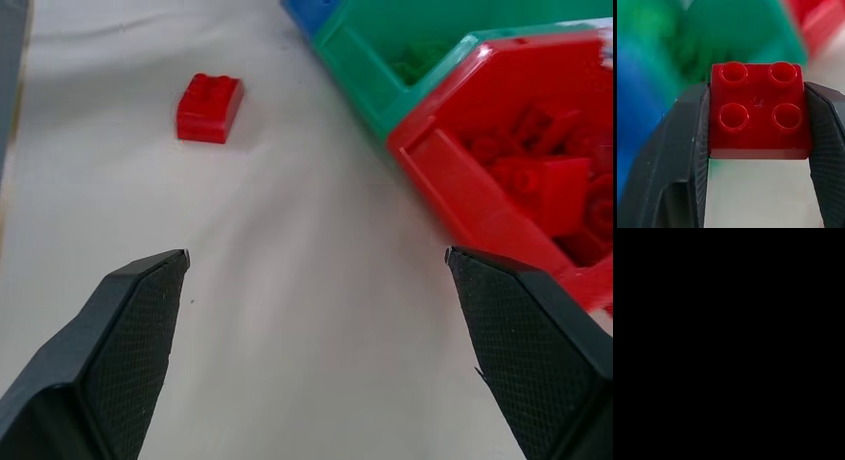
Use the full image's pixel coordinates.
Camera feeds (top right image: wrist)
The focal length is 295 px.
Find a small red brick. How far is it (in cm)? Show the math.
Pixel: (758, 109)
Edges: (759, 63), (759, 158)
Apparent size = 158 - 63 = 95 px
Actual size ≈ 3.3 cm
Distance from the camera = focal length · actual size / apparent size = 295 · 3.3 / 95 = 10.2 cm
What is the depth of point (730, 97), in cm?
10.0
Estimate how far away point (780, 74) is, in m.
0.105
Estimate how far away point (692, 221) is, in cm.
6.6
